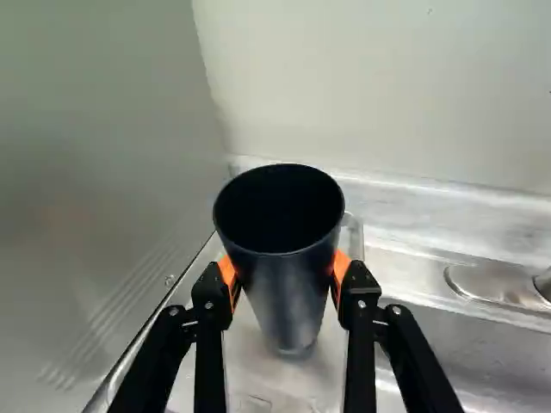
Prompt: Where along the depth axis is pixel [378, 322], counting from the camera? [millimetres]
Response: around 116 millimetres

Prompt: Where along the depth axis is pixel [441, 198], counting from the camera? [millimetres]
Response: around 306 millimetres

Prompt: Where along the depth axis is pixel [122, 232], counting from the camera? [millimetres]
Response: around 186 millimetres

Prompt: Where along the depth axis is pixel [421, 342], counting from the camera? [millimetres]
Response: around 100 millimetres

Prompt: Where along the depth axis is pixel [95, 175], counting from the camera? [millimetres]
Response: around 157 millimetres

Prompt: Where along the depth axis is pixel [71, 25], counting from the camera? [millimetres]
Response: around 123 millimetres

